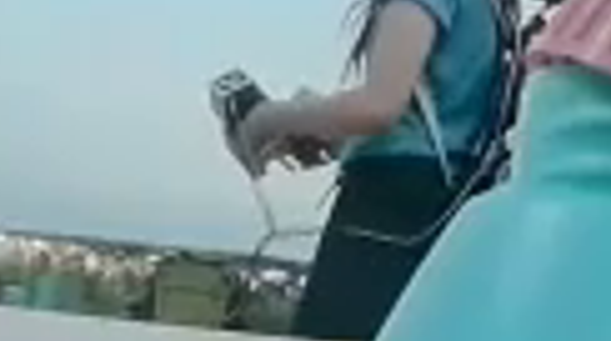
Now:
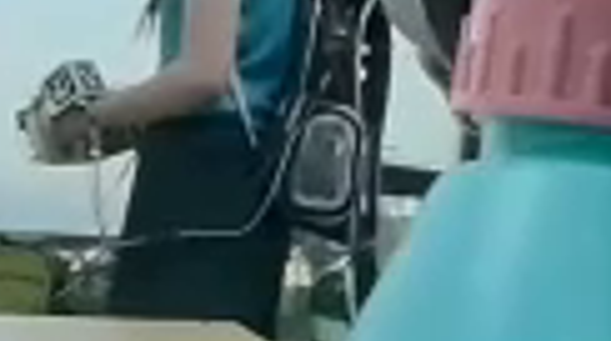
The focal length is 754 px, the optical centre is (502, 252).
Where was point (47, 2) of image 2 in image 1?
[238, 35]
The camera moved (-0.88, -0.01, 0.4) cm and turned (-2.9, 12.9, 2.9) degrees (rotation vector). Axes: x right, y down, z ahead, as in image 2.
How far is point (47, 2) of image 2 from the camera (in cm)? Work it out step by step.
Same point in image 1: (238, 35)
Lens distortion: too large to triangulate
Estimated depth ~ 203.3 cm
